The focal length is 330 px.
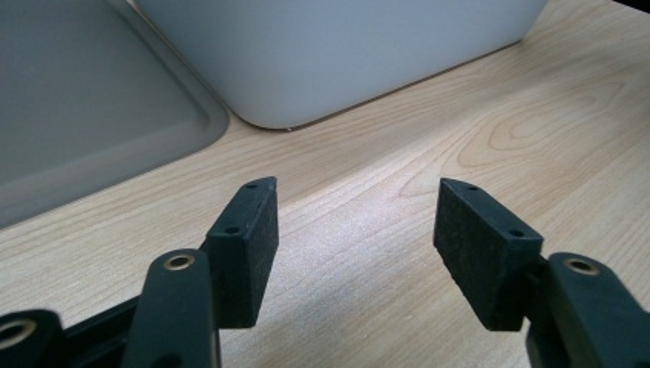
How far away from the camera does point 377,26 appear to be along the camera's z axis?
0.558 ft

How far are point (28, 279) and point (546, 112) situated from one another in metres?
0.30

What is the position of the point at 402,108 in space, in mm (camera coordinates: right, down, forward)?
(50, -49, 216)

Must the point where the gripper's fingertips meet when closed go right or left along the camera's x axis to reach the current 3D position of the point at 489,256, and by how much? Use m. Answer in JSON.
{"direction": "right", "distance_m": 0.027}

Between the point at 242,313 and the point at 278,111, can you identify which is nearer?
the point at 242,313

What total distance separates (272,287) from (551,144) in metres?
0.19

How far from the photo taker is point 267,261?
0.286 feet

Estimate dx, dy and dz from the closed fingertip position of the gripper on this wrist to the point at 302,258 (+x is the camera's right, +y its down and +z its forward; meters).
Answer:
(-0.019, 0.023, 0.023)

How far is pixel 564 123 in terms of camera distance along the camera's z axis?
0.22 metres

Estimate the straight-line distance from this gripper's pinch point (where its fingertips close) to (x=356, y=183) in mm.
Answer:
55

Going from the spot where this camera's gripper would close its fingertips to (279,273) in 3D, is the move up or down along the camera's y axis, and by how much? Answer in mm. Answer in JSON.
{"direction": "down", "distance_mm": 28}

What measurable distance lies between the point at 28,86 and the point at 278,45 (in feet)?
0.50

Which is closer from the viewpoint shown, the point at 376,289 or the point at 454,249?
the point at 454,249

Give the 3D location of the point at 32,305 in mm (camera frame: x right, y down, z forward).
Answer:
(-100, 42, 113)

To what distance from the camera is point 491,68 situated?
0.878 ft

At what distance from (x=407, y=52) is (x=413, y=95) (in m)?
0.03

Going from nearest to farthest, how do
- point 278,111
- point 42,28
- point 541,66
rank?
1. point 278,111
2. point 42,28
3. point 541,66

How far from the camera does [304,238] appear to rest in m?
0.14

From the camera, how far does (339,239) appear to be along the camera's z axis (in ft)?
0.47

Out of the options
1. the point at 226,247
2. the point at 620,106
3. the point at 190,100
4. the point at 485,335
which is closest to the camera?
the point at 226,247

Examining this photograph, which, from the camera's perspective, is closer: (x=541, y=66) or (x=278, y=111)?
(x=278, y=111)

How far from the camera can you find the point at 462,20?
0.21m

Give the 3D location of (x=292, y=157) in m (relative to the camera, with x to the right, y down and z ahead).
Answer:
(-0.017, -0.014, 0.175)

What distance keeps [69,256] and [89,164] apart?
49 millimetres

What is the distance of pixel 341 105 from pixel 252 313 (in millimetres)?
147

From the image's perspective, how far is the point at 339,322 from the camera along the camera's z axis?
120mm

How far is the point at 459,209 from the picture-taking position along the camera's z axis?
8.6 cm
